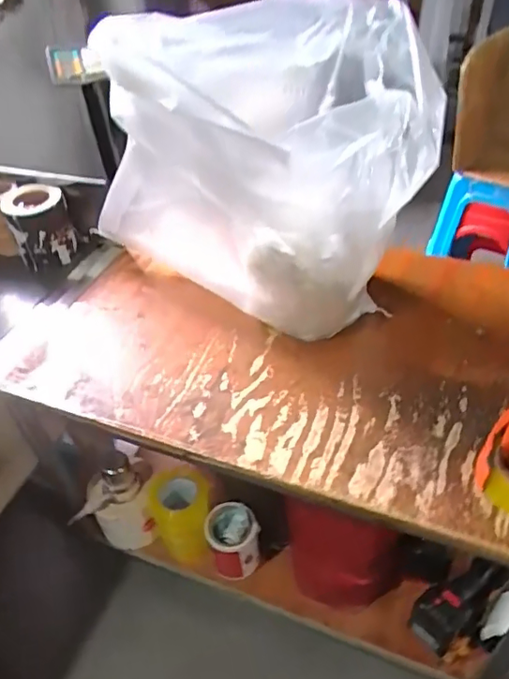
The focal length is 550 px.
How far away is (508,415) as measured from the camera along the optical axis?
2.490 feet

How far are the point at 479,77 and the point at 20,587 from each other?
5.685 feet

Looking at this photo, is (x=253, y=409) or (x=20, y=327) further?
(x=20, y=327)

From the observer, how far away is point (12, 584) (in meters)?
1.255

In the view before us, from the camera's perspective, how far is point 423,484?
75.3 cm

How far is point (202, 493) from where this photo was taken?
3.827 feet

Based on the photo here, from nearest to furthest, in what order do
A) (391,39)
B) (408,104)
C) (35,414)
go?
(408,104), (391,39), (35,414)

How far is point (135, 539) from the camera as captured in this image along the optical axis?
1249mm

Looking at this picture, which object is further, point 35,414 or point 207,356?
point 35,414

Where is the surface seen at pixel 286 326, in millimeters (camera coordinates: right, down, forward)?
(56, -23, 982)

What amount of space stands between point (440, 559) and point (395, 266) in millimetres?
557

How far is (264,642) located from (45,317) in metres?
0.830

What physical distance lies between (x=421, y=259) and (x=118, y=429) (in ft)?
2.235

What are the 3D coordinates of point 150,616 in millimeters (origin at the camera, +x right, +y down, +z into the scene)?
(-232, 619, 1219)

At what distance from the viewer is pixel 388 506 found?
74.0cm

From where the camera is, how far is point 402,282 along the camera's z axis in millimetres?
1084

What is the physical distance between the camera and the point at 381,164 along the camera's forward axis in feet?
2.556

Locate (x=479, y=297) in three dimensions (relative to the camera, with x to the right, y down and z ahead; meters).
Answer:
(0.421, -0.079, 1.041)

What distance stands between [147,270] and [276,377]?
43.0cm

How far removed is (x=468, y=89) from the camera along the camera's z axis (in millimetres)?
1498

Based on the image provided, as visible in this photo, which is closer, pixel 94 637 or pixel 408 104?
pixel 408 104

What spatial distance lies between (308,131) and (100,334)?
1.861ft

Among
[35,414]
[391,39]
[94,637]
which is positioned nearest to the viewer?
[391,39]
